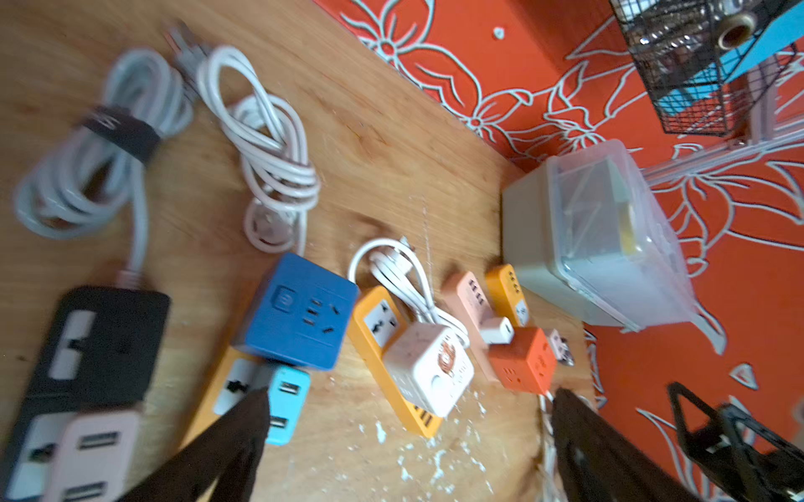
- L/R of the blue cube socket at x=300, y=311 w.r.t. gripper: left
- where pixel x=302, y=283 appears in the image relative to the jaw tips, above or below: above
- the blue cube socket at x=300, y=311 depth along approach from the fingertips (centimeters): 8.3
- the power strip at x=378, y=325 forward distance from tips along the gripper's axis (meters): 0.163
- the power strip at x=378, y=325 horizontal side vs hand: left
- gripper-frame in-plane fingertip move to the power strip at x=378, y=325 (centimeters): left: 2.9, down: 11.6
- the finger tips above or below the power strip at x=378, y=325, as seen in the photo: below
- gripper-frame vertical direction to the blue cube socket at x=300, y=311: down
